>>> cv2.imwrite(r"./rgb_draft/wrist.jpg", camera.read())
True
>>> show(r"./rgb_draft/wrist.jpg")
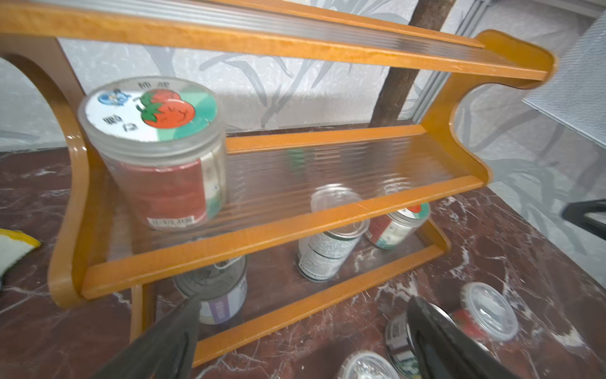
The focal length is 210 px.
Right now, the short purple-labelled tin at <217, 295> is 5.8 inches from the gripper tips.
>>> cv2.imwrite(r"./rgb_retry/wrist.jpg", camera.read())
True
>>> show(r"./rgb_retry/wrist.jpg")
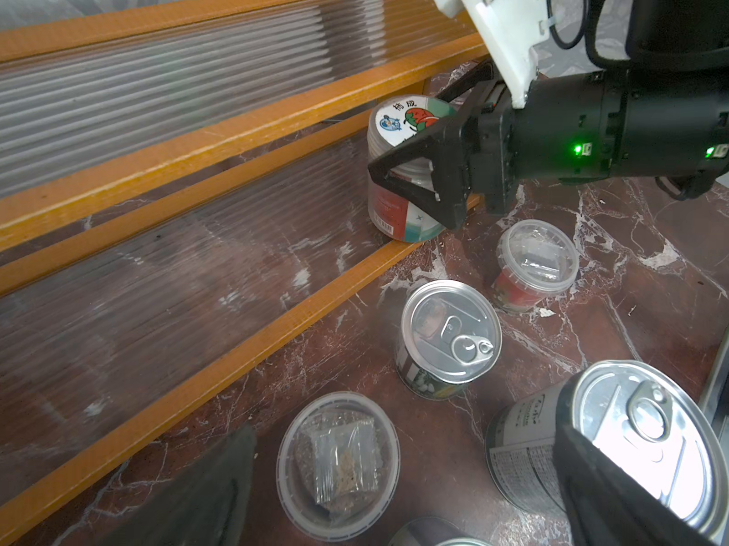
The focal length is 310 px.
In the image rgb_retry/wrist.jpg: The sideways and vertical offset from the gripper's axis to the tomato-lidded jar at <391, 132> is 0.3 inches left and 2.8 inches up.
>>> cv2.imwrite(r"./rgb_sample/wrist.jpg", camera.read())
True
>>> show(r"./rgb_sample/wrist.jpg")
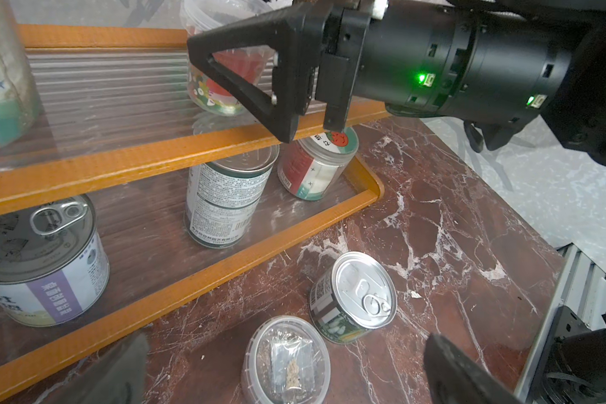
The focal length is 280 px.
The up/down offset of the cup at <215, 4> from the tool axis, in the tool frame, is 4.2 inches up.
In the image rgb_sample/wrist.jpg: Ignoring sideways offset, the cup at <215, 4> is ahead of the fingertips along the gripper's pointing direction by 6.5 inches.
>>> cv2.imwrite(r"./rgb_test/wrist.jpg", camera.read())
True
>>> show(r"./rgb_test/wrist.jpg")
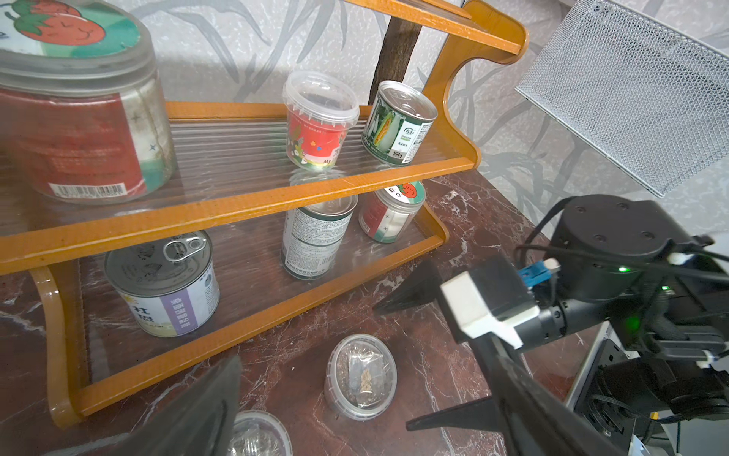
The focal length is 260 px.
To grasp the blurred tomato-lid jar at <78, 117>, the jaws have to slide left.
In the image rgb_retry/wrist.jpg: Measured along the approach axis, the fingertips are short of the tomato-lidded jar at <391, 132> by 7.3 inches.
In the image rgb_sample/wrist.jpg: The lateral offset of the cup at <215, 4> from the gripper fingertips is 1.8 inches left.
